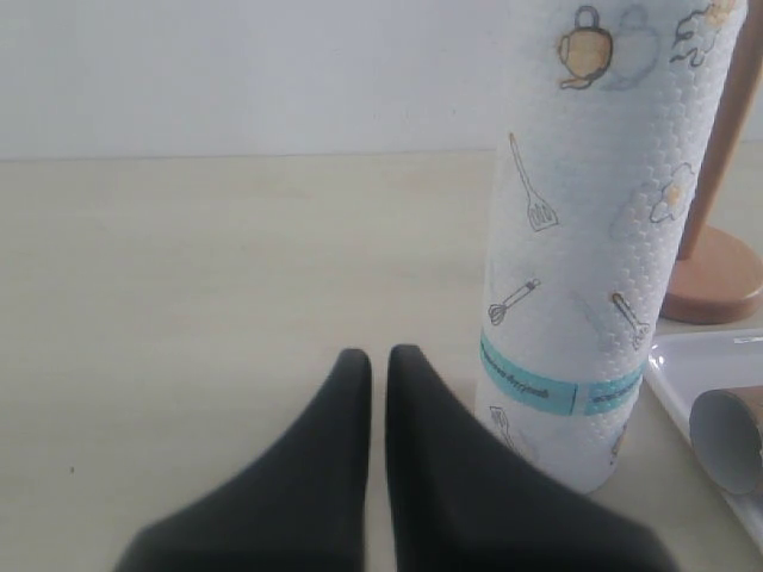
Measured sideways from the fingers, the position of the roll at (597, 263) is 8.2 cm to the right.
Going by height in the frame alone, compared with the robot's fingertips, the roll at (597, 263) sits higher.
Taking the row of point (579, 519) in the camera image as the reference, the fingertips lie above it.
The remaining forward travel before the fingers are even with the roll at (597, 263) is 11.1 cm.
